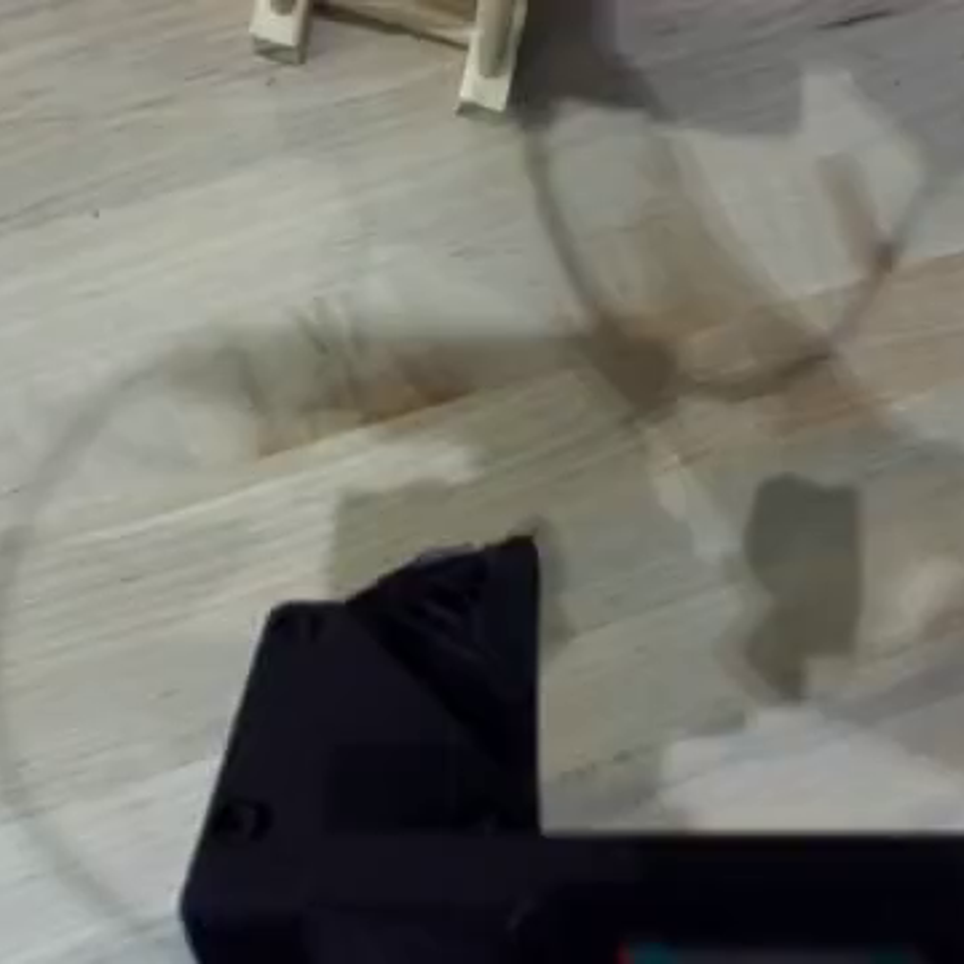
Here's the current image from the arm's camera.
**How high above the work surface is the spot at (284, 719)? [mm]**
roughly 218 mm

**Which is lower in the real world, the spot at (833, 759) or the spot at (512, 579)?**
the spot at (833, 759)

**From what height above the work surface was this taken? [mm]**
roughly 338 mm

